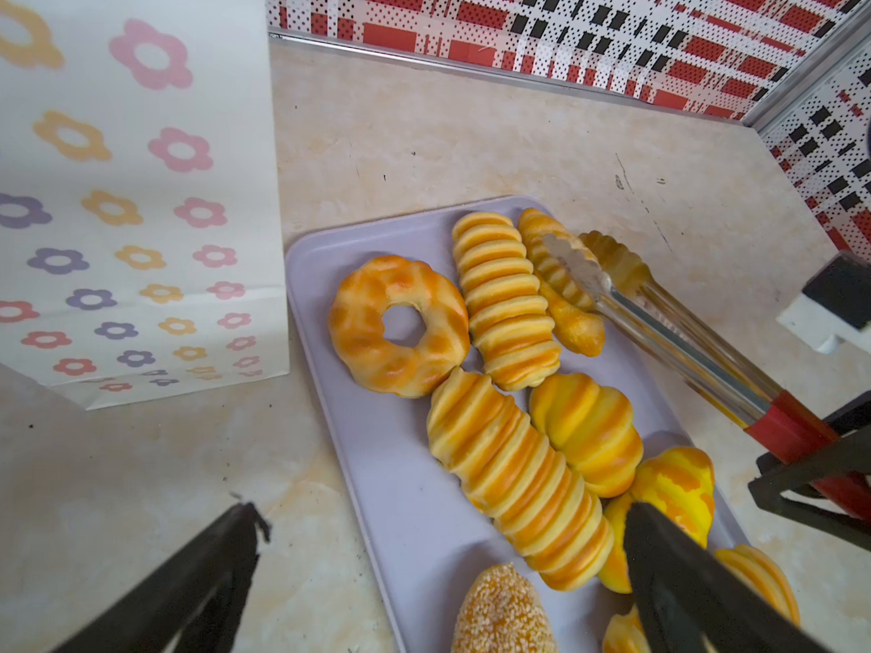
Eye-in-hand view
distance from camera to the white paper bag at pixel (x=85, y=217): 11.2 cm
the white paper bag left or right of hand: Left
the lilac tray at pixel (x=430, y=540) lateral position vs fingertips: Left: 0.5 cm
gripper approach distance the lilac tray: 9.6 cm
